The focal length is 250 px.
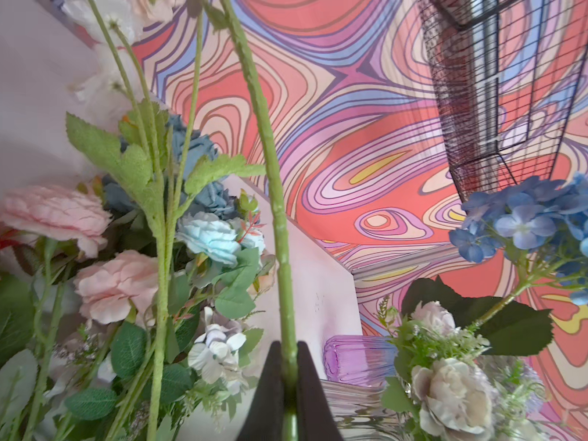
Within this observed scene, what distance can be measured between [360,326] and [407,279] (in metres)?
0.235

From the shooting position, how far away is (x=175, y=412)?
0.722 ft

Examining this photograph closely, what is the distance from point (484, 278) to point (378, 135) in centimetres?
59.0

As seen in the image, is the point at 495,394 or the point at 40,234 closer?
the point at 40,234

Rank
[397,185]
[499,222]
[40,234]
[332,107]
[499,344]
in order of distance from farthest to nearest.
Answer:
[397,185] → [332,107] → [499,344] → [499,222] → [40,234]

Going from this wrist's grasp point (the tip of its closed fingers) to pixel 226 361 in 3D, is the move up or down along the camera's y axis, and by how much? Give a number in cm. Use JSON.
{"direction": "down", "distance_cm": 7.2}

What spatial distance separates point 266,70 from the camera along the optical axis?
0.404 metres

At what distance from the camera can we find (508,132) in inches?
20.80

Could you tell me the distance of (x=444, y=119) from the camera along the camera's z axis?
0.495m

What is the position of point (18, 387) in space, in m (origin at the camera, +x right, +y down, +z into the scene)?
(-0.191, 0.108, 0.167)

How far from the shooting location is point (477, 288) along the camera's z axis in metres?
0.777

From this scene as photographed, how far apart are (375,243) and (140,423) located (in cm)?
76.4

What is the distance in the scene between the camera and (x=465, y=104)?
461mm

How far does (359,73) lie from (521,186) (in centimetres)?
28.2

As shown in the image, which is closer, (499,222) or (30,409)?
(30,409)

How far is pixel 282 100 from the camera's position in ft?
1.458

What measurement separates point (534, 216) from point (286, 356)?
291 mm

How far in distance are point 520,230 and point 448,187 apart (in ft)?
1.475

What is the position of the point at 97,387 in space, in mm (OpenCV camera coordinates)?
(-154, 121, 189)

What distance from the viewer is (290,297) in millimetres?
87

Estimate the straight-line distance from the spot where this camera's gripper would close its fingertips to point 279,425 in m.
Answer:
0.036

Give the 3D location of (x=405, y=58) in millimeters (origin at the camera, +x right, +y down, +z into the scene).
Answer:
(183, -249, 406)

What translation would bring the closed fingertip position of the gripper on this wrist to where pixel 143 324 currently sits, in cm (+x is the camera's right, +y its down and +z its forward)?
(-12.2, 3.1, 10.8)

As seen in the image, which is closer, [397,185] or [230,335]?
[230,335]

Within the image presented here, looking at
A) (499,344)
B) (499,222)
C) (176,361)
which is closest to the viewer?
(176,361)

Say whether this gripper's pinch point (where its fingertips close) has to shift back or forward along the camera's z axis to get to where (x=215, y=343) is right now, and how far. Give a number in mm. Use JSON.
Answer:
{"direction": "forward", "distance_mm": 129}

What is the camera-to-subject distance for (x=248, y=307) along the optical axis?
0.821 feet
